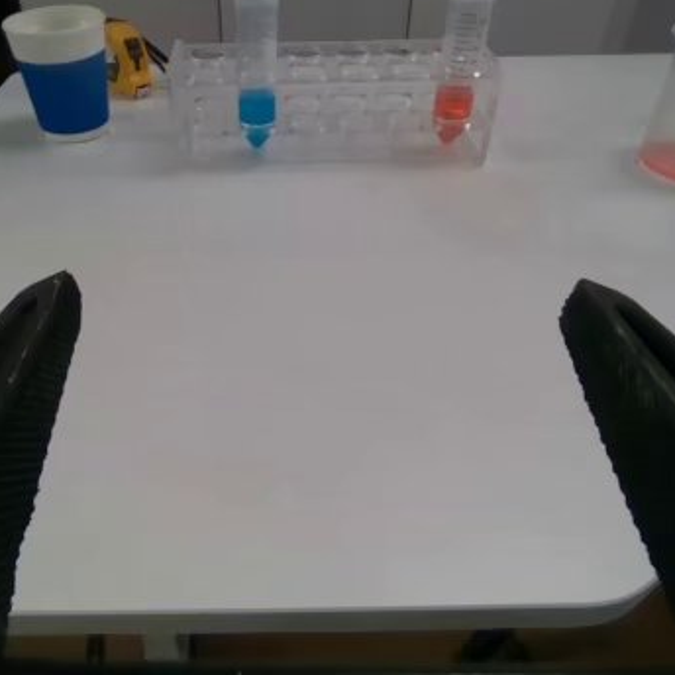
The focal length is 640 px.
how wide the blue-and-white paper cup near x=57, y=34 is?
6.3 cm
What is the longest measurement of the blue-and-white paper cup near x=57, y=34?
10.7 cm
